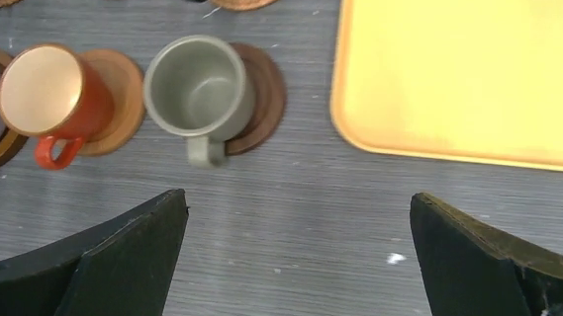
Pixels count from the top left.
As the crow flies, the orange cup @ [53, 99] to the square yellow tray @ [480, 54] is 300 mm.
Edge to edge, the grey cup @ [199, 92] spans 64 mm.
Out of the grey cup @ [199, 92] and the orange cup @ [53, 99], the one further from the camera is the grey cup.
